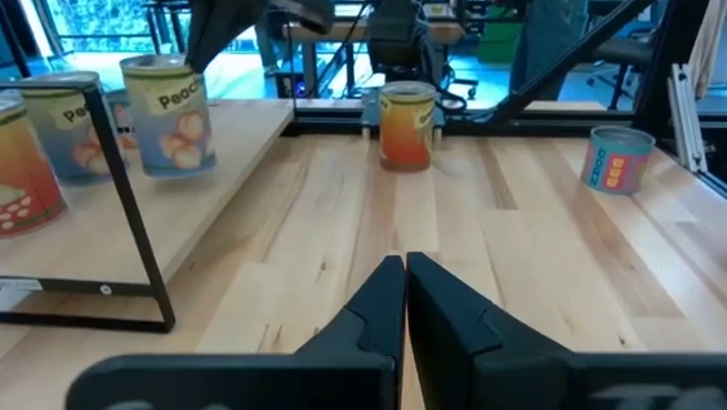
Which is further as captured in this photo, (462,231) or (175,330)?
(462,231)

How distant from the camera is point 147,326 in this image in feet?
1.018

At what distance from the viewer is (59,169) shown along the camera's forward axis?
1.313 ft

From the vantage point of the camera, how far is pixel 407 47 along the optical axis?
0.570 metres

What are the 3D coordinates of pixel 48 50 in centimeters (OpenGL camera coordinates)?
(-288.8, 141.2, -376.5)

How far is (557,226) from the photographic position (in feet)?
1.366

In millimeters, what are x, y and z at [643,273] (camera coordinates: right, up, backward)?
(238, -58, -352)

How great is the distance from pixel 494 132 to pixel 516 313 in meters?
0.371

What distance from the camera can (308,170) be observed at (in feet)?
1.764

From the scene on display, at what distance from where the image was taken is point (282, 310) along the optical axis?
0.325m

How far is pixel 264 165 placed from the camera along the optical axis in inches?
21.88

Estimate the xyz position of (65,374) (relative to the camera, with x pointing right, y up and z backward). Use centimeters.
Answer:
(-19.9, -11.3, -27.7)

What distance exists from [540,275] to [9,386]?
39.3 cm

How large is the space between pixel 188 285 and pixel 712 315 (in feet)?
1.347

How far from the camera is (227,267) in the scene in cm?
37.2

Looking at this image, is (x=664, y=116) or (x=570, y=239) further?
(x=664, y=116)

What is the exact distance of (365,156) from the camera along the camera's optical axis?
57.6cm

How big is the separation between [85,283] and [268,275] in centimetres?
13.4

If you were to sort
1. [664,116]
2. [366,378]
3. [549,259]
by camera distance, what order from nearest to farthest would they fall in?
[366,378], [549,259], [664,116]

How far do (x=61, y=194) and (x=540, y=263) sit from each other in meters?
0.453

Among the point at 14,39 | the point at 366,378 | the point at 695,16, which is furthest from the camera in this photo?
the point at 14,39

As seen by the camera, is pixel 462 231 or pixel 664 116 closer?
pixel 462 231

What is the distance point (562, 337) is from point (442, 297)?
0.263m
